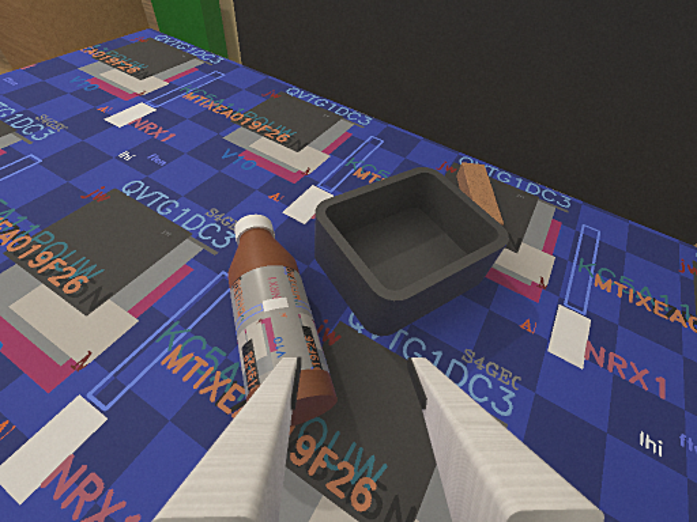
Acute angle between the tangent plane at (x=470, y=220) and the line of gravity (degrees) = 0°
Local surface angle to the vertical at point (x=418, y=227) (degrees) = 90°
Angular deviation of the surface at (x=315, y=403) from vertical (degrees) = 0°
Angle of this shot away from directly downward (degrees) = 39°
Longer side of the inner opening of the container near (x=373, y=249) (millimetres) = 111 mm
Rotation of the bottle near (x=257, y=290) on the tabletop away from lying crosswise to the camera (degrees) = 72°
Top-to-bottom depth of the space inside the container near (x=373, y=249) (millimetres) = 43 mm
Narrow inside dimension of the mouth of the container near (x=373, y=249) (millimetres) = 90 mm
